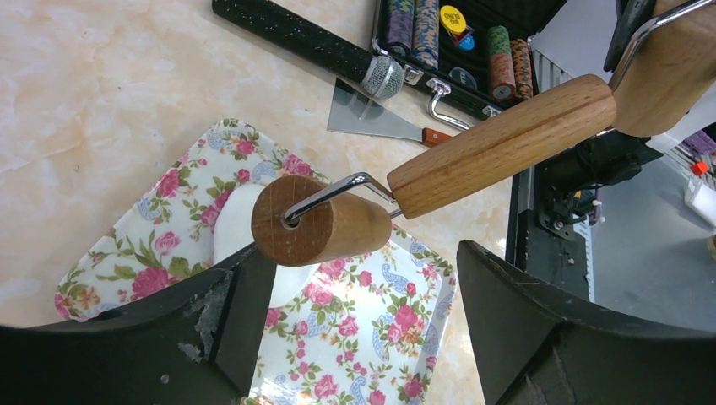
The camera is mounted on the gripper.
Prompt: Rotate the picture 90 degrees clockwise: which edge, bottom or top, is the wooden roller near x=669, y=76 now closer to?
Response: bottom

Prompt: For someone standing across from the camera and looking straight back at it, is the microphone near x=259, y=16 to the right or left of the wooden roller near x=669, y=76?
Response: right

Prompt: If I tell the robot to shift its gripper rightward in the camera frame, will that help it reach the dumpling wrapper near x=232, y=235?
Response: no

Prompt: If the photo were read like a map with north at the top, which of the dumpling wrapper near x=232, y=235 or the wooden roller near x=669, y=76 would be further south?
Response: the dumpling wrapper

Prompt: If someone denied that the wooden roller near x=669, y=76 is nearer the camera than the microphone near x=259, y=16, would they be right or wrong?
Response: wrong

